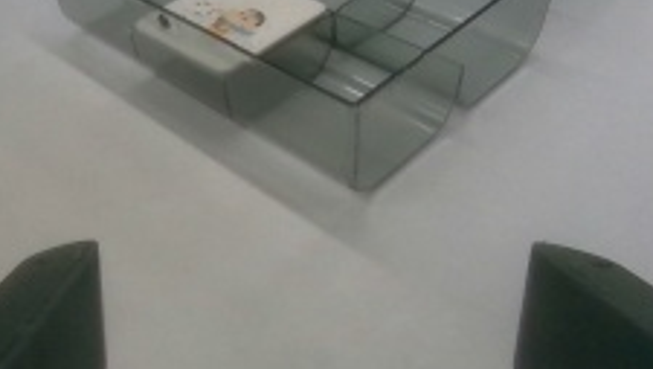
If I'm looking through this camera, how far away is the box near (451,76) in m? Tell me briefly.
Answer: Estimated at 0.232 metres.
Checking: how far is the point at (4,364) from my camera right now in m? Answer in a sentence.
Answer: Its depth is about 0.061 metres.
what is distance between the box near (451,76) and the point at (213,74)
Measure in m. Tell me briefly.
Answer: Straight line: 0.086 metres.
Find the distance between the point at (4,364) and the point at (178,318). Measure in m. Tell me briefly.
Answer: Somewhere around 0.133 metres.
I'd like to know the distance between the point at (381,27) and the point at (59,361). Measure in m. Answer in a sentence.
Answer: It's about 0.246 metres.
